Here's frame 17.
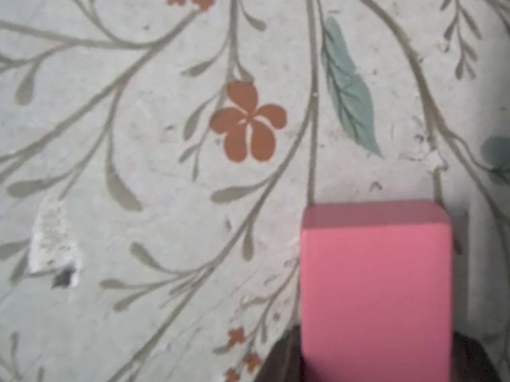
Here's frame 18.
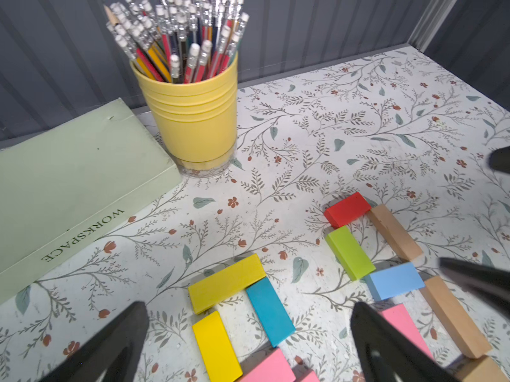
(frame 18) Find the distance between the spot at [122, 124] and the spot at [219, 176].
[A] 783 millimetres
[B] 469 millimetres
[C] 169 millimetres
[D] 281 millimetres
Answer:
[C]
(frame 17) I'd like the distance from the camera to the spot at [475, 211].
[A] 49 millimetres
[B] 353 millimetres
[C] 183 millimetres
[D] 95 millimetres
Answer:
[D]
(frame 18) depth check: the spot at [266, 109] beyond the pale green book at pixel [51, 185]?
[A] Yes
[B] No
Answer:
[A]
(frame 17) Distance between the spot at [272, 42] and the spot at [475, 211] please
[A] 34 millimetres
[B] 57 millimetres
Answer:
[B]
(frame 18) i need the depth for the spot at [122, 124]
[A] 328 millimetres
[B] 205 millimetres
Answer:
[A]
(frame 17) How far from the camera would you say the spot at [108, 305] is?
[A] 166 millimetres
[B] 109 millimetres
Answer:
[B]
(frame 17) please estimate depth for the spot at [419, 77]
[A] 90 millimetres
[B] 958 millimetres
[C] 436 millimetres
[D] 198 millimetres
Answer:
[A]
